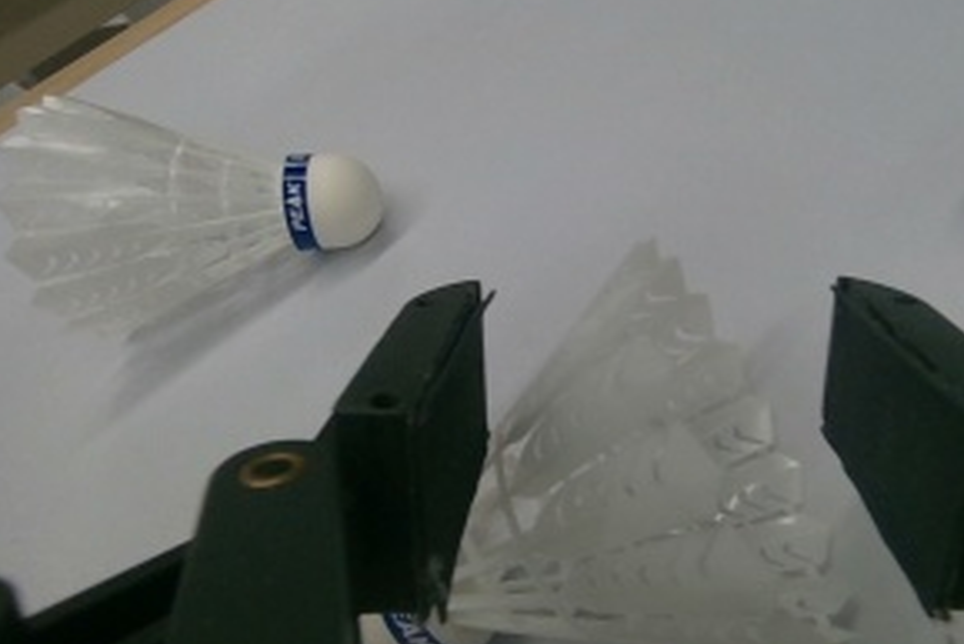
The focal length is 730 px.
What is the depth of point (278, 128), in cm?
25.4
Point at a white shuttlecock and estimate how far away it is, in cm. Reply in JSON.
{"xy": [145, 215], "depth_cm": 17.3}
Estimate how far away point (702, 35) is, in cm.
22.2
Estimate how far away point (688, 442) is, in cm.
12.5
